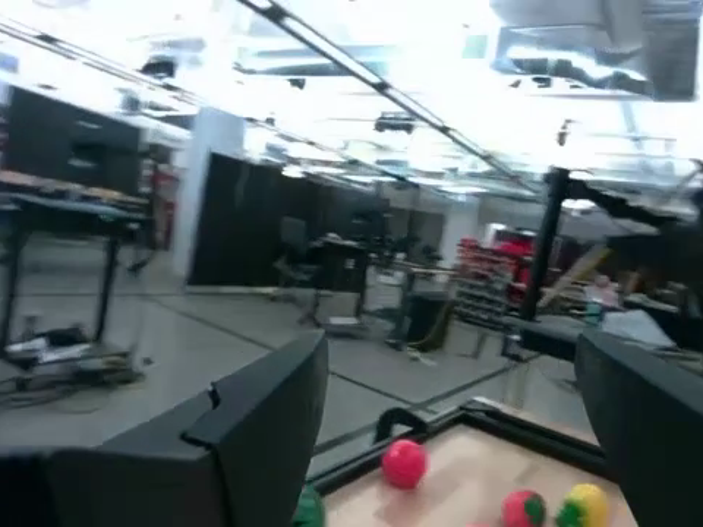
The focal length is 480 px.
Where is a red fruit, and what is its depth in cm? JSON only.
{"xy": [404, 456], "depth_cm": 59.4}
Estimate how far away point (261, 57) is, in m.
4.454
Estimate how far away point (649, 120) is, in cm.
423.1
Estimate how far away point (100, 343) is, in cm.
290.5
